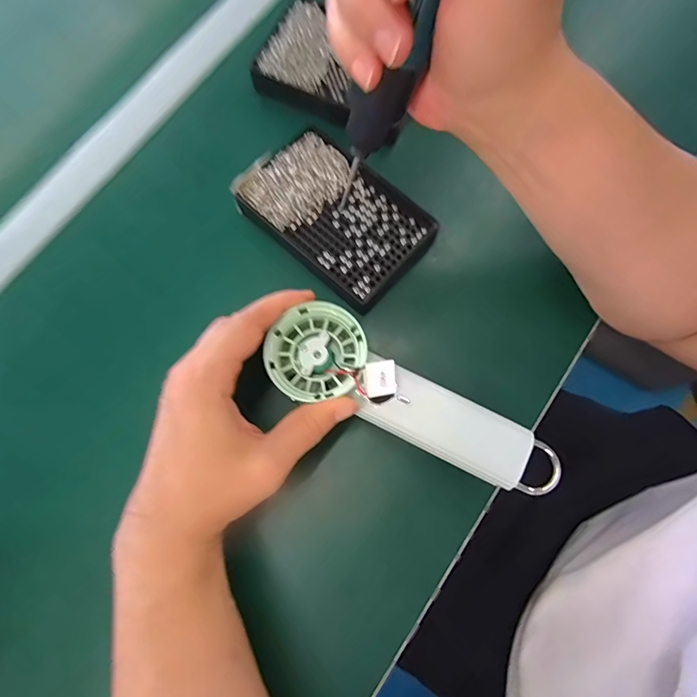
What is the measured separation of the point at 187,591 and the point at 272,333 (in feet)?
0.48

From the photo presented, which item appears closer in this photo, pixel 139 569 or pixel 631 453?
pixel 139 569

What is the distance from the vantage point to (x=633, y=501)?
14.43 inches

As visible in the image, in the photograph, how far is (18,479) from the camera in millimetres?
354

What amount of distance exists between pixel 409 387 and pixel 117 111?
392mm

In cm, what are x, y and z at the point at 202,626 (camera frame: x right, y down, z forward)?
(-7.5, 14.3, 21.5)

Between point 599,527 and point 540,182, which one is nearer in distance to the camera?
point 540,182

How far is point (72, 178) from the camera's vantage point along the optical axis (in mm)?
406

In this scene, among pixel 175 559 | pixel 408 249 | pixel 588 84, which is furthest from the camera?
pixel 408 249

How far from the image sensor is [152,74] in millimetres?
402

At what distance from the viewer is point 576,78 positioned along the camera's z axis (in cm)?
18.5

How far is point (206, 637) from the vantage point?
0.710ft

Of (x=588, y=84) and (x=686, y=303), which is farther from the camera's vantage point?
(x=686, y=303)

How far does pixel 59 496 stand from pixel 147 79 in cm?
39.9

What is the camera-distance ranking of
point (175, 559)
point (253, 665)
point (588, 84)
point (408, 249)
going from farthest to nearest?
1. point (408, 249)
2. point (253, 665)
3. point (175, 559)
4. point (588, 84)

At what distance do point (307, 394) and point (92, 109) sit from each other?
4.026 ft

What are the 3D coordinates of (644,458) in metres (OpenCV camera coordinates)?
(0.262, 0.098, 0.371)

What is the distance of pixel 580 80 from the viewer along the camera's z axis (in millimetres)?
187

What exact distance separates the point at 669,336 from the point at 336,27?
27.7 centimetres

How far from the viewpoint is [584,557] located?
0.33m

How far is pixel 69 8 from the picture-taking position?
3.326ft

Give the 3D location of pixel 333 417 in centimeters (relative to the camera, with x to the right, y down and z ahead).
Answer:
(-0.9, 4.1, 24.6)

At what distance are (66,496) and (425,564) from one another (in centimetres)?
32.7
